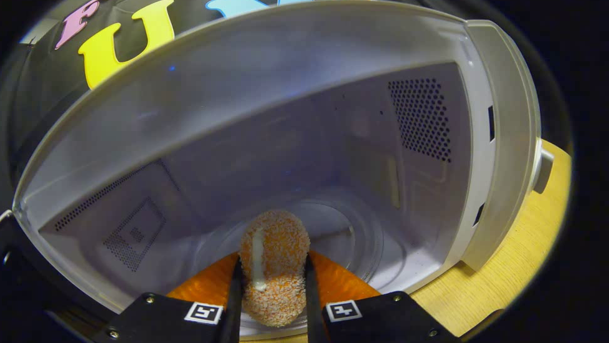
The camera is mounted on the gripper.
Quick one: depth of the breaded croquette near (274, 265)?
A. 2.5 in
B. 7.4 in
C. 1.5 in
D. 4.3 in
D. 4.3 in

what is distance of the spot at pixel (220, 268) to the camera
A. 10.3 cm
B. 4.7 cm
A. 10.3 cm

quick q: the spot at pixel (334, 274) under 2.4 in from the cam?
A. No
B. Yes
A. No

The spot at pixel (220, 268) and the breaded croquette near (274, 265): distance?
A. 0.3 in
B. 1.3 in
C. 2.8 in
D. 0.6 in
B. 1.3 in

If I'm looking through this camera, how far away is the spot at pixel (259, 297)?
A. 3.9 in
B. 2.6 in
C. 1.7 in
A. 3.9 in

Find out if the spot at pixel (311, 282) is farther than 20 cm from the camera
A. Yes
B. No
B. No

